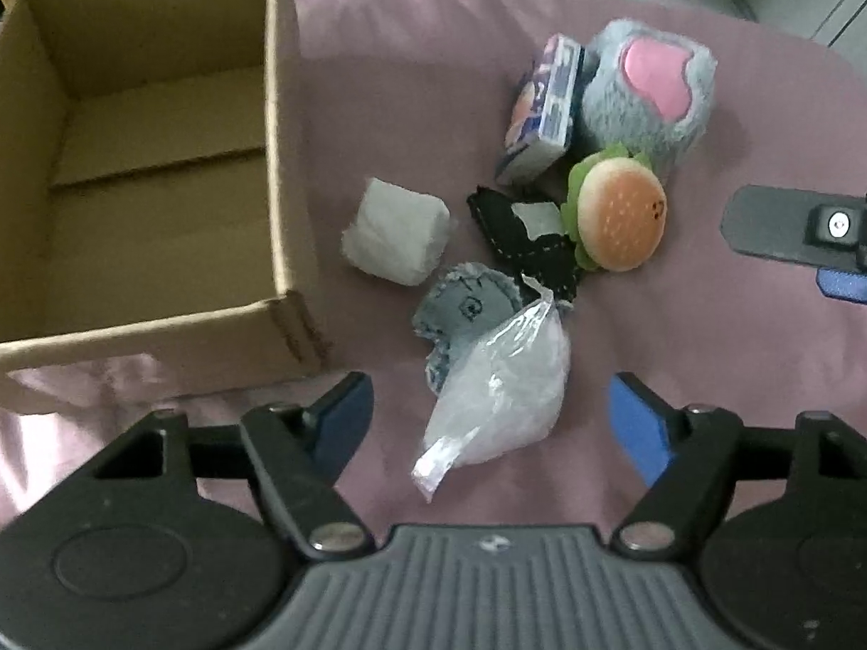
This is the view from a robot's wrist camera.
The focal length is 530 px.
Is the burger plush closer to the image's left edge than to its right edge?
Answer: No
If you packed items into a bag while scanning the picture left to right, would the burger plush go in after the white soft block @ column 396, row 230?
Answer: Yes
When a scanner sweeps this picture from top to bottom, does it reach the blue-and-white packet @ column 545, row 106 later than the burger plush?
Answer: No
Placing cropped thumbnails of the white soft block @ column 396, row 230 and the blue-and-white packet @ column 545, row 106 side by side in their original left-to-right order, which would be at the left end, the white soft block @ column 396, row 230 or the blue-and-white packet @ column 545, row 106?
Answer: The white soft block
